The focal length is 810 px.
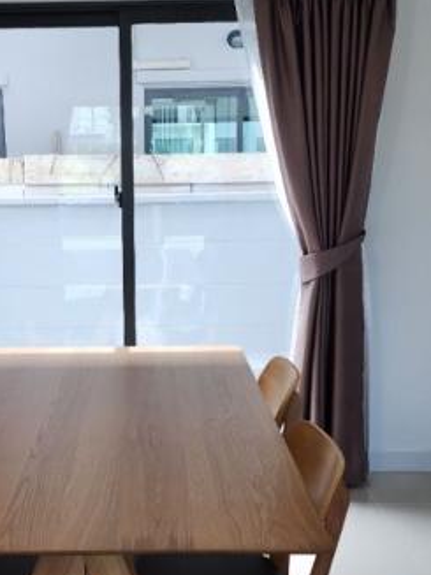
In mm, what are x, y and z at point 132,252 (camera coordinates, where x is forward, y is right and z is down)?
(3599, -371, -156)

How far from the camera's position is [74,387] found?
2.34 meters

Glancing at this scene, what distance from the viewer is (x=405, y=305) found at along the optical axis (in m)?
3.64

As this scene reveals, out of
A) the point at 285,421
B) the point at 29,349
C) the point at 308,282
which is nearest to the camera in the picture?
the point at 285,421

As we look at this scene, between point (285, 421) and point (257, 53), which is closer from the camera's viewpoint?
point (285, 421)

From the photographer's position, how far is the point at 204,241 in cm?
374

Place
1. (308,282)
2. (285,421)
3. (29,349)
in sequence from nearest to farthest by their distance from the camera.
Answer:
(285,421), (29,349), (308,282)

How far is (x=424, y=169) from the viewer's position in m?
3.55

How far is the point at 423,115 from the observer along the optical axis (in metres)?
3.51

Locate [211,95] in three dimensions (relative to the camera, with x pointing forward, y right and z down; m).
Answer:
(3.56, -0.02, -0.83)

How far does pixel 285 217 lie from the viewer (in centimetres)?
351

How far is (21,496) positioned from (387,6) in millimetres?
2518

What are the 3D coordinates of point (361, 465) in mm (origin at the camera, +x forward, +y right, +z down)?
(3523, 615, 758)

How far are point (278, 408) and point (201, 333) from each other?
160 centimetres

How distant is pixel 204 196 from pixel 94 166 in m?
0.52

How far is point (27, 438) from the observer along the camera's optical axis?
1.93 meters

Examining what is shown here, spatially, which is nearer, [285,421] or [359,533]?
[285,421]

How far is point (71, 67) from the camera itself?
3491 millimetres

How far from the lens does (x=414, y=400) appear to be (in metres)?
3.72

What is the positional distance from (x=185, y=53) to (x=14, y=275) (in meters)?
1.26

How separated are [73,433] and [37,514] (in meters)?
0.45

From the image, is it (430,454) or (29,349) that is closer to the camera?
(29,349)

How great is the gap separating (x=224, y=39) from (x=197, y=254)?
0.95 m
